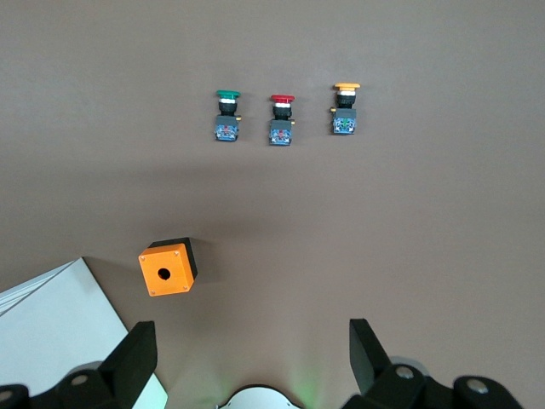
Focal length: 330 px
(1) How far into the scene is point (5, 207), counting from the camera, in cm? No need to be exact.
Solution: 60 centimeters.
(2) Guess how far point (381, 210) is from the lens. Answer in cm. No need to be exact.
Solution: Looks like 59 centimeters.
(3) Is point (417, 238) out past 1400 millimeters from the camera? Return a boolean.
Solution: false
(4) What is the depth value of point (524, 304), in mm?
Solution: Depth: 631 millimeters.
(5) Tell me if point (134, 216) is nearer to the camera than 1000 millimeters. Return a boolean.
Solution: true
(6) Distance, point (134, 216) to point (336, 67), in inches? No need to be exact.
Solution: Straight line: 17 inches.
